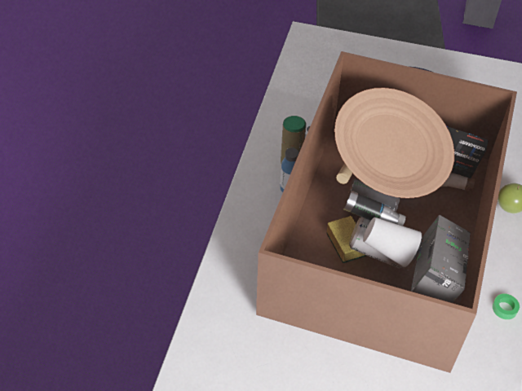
Q: How much farther than point (x=437, y=68) is point (x=232, y=153) from the camera?
1. 88cm
2. 214cm
3. 138cm
A: 1.
Q: which of the box at (x=442, y=261) and the can at (x=293, y=134) does the camera see from farther away
1. the can
2. the box
A: 1.
Q: Depth reading at point (x=424, y=344)?
1. 269cm
2. 151cm
3. 480cm
A: 2.
